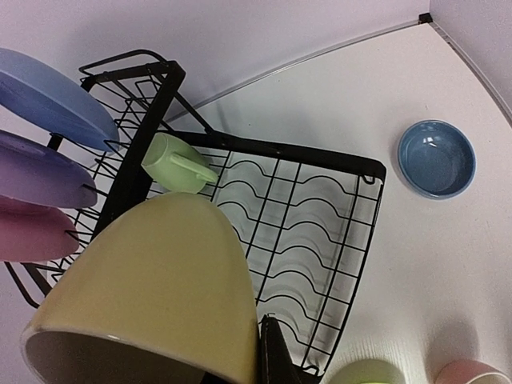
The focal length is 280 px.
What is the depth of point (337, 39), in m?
0.492
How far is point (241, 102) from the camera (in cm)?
52.1
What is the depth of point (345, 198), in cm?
36.6
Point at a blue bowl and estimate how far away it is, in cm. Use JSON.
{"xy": [436, 155], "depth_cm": 33.8}
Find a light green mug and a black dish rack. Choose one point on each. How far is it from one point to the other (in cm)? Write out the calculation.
Light green mug: at (171, 162), depth ≈ 38.5 cm
Black dish rack: at (301, 206), depth ≈ 38.8 cm
Offset in the image plane ≈ 19.6 cm
Depth offset = 38.8 − 38.5 = 0.3 cm
Total distance = √(offset in the image plane² + depth offset²) = √(19.6² + 0.3²) = 19.6 cm
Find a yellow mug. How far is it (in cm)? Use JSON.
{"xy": [154, 307], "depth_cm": 5.8}
